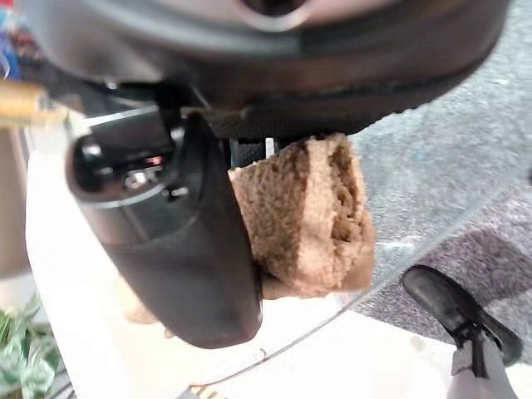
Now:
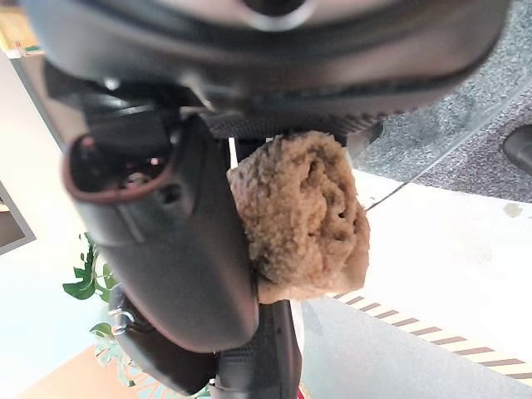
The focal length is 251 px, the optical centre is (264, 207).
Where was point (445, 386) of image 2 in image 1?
out of view
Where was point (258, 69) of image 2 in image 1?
on the gripper
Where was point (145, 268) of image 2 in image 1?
on the gripper
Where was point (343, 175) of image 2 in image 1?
moved
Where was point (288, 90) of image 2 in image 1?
on the gripper
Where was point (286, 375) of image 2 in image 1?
out of view
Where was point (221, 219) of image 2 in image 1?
on the gripper
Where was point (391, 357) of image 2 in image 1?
out of view
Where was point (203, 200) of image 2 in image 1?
on the gripper
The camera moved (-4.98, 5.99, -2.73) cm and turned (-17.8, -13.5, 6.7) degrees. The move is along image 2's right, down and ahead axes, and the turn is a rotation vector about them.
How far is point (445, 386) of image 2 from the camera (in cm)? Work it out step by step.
Same point in image 1: out of view, so can't triangulate
Depth by eye ≈ 80.1 cm
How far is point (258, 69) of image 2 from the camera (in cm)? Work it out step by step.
Same point in image 1: it moves with the camera, so can't triangulate
Depth by eye ≈ 4.7 cm
